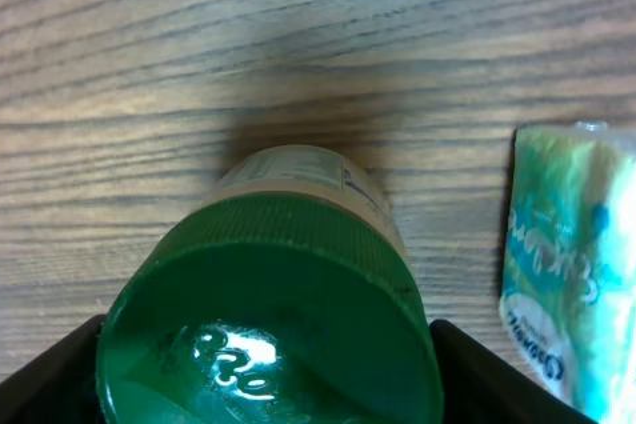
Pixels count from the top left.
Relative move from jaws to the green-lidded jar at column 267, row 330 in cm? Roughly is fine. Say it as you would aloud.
Left by zero centimetres, up by two centimetres, back by two centimetres.
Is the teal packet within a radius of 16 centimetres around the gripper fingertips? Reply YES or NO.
YES.
